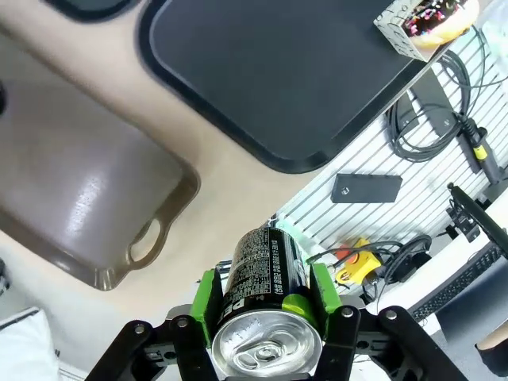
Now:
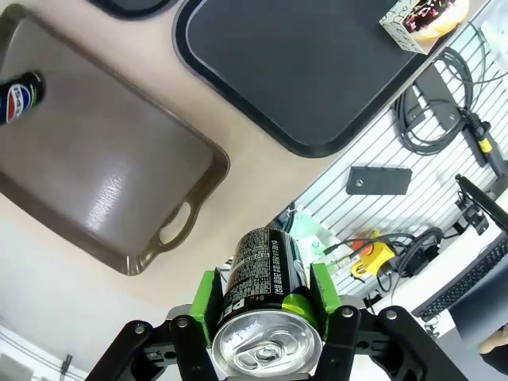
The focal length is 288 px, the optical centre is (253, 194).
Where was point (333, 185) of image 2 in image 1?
[317, 193]
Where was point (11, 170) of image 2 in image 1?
out of view
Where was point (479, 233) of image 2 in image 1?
[470, 240]
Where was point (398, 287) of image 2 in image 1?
[383, 294]
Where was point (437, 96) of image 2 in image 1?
[432, 100]
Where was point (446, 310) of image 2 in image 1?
[433, 315]
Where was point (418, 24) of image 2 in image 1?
[420, 27]
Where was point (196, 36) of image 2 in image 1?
[163, 40]
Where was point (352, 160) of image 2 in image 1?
[338, 167]
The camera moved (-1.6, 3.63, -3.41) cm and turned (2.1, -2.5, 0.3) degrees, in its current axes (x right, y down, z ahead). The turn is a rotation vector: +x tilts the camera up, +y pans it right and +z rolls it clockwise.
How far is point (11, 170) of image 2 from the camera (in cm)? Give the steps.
In image 1: out of view, so can't triangulate
Depth by eye ≈ 34.7 cm
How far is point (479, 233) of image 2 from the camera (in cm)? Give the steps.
In image 1: (470, 240)
Lens distortion: too large to triangulate
Depth by eye ≈ 62.6 cm
